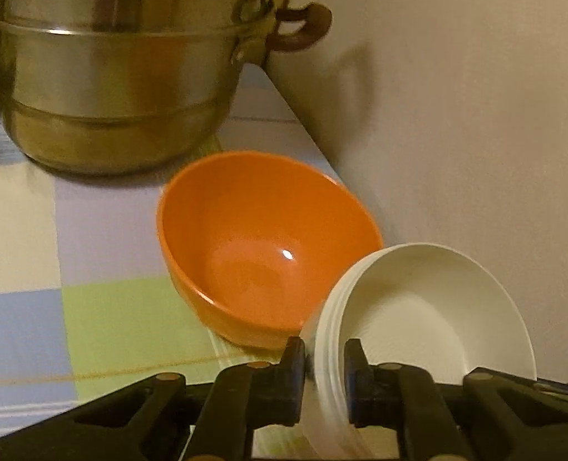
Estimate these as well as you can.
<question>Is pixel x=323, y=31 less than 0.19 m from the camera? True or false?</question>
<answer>false</answer>
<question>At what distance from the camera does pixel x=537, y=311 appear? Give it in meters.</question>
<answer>~0.266 m</answer>
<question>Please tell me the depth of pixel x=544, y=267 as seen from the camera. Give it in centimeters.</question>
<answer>~26.0 cm</answer>
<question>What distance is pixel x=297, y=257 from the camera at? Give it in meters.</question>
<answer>~0.324 m</answer>
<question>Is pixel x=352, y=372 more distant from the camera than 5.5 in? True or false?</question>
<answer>false</answer>
